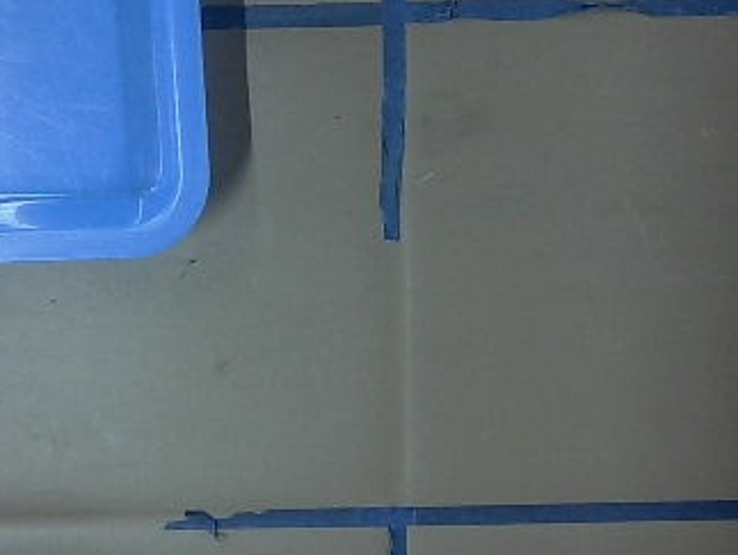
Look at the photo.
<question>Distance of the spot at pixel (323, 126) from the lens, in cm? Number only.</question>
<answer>47.3</answer>
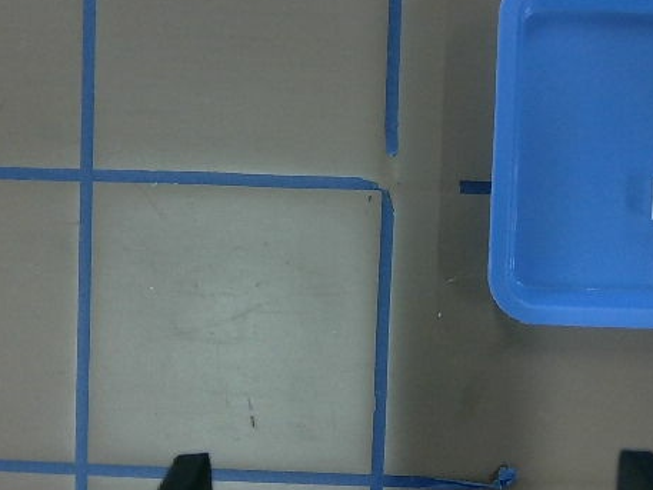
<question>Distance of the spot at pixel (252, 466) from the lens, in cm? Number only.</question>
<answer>55.1</answer>
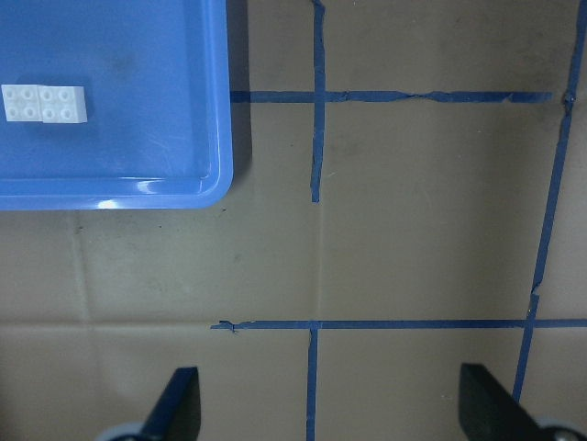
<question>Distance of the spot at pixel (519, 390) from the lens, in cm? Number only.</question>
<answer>49.8</answer>
